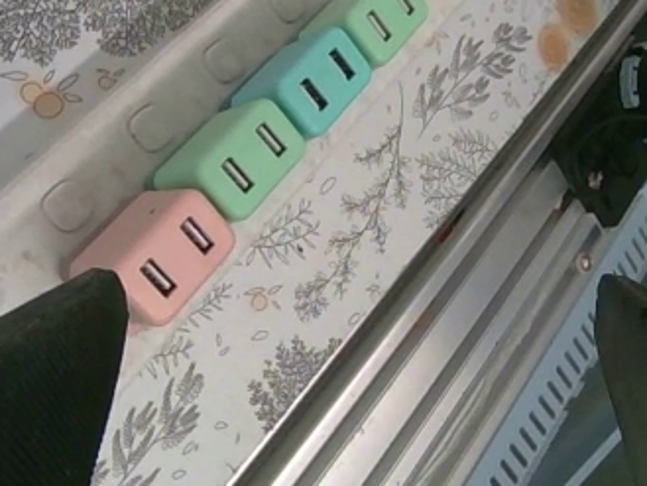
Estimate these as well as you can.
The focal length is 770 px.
The pink plug at x=166, y=254, left of the hand or right of it? Answer: left
